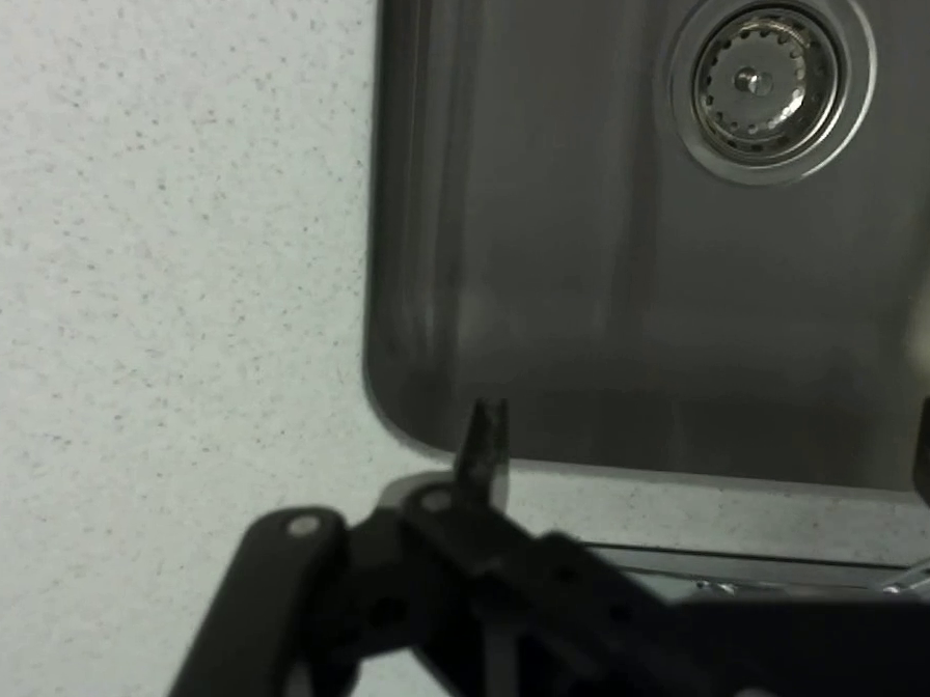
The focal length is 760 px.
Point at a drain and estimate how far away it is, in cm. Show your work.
Pixel: (769, 67)
Edges: (767, 8), (767, 164)
Span in the image = 164 - 8 = 156 px
Physical span ~ 8.4 cm
Depth = focal length * physical span / span in the image = 760 * 8.4 / 156 = 40.9 cm
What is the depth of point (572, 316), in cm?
46.8
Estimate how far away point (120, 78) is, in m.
0.257
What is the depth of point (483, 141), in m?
0.425
